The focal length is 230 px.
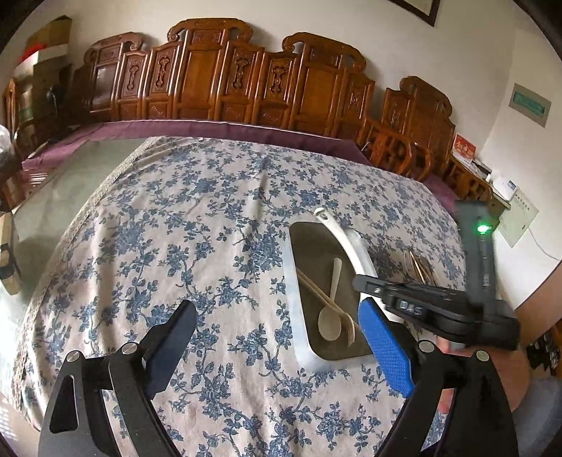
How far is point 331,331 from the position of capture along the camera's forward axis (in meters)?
0.25

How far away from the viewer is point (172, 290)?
0.27 metres

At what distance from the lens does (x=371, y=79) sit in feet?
3.75

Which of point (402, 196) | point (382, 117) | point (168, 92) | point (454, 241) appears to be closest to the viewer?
point (454, 241)

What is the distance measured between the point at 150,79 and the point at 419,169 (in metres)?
1.59

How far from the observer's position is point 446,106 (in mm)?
1169

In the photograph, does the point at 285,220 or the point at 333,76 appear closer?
the point at 285,220

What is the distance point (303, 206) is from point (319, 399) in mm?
360

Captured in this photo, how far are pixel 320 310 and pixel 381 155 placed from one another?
1.01 m

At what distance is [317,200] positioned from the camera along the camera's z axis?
1.645 ft

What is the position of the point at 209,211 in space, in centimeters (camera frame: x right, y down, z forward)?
(-13.0, -3.2, 39.7)

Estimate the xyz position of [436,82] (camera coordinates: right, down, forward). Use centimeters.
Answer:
(114.2, -109.7, 108.8)

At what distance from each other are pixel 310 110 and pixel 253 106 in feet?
1.08

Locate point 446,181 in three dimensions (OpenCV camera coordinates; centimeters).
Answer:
(128.0, -38.8, 137.5)

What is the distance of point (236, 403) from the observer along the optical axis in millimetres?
181

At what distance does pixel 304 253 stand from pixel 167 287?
214 mm

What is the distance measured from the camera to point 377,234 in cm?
45.5

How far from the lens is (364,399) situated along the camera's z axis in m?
0.20

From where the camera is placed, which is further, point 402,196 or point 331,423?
point 402,196

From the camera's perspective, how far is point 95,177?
0.41m

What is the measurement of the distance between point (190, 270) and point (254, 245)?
0.11m

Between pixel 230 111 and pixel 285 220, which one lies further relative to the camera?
pixel 230 111

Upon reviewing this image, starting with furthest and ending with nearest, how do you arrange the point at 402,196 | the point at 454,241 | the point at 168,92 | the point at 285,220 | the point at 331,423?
the point at 168,92, the point at 402,196, the point at 454,241, the point at 285,220, the point at 331,423
